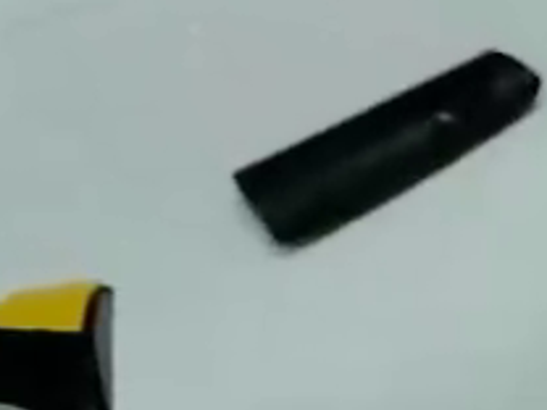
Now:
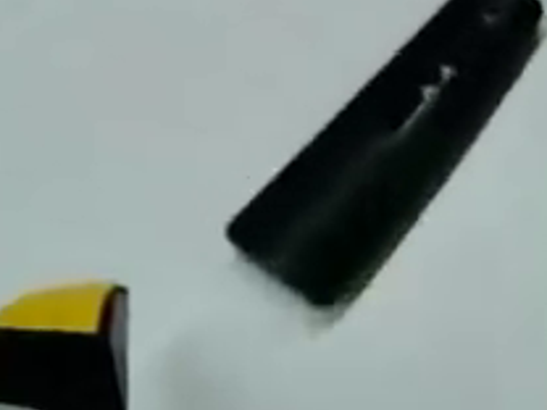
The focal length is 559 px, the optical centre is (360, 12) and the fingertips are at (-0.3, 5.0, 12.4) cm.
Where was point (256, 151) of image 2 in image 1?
[284, 132]
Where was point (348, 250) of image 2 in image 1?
[329, 210]
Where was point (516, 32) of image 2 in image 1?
[521, 97]
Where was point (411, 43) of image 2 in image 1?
[427, 85]
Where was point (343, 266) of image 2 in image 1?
[317, 219]
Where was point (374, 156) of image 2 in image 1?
[378, 153]
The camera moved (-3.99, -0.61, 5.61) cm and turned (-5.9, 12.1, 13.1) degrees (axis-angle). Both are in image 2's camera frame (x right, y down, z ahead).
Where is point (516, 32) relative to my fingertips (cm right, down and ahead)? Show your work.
In image 1: (521, 97)
Lens distortion: small
With the camera's turn undone = (521, 97) rotated by (5.9, -12.1, -13.1) degrees = (407, 13)
Disparity in x = 407 - 516 = -109 px
Pixels from centre = 407 - 360 = 47 px
Depth = (focal length × move right - pixels from centre × move ahead) / disparity = (559 × (-3.99) - 47 × 5.61) / (-109) = (-2230.41 - 263.67) / (-109) = -2494.08 / (-109) = 22.9 cm
Right of the camera = (x - centre x) × depth / focal length = (516 - 360) × 22.9 / 559 = 6.4 cm
Down from the camera = (y - centre y) × depth / focal length = (32 - 12) × 22.9 / 559 = 0.8 cm
Offset = (right, down, depth) - fingertips = (6.4, 0.8, 22.9) - (-0.3, 5.0, 12.4) = (6.7, -4.2, 10.5) cm
Between the fingers? no
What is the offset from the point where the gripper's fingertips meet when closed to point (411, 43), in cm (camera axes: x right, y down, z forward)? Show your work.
In image 1: (427, 85)
Lens distortion: small
With the camera's turn undone = (427, 85) rotated by (5.9, -12.1, -13.1) degrees = (317, 24)
Disparity in x = 317 - 411 = -94 px
Pixels from centre = 317 - 360 = -43 px
Depth = (focal length × move right - pixels from centre × move ahead) / disparity = (559 × (-3.99) - (-43) × 5.61) / (-94) = (-2230.41 - (-241.23)) / (-94) = -1989.18 / (-94) = 21.2 cm
Right of the camera = (x - centre x) × depth / focal length = (411 - 360) × 21.2 / 559 = 1.9 cm
Down from the camera = (y - centre y) × depth / focal length = (43 - 12) × 21.2 / 559 = 1.2 cm
Offset = (right, down, depth) - fingertips = (1.9, 1.2, 21.2) - (-0.3, 5.0, 12.4) = (2.2, -3.8, 8.8) cm
Between the fingers? no
